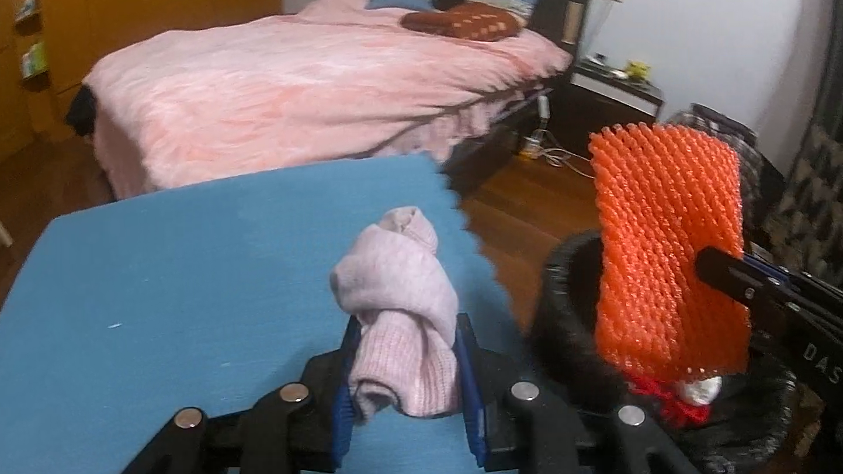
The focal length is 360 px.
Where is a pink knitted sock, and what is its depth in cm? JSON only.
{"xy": [399, 331], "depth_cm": 9.6}
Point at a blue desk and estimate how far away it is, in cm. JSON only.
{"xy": [163, 279], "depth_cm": 29.3}
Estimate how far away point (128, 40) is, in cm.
185.7
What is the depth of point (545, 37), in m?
1.725
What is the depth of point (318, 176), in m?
0.448
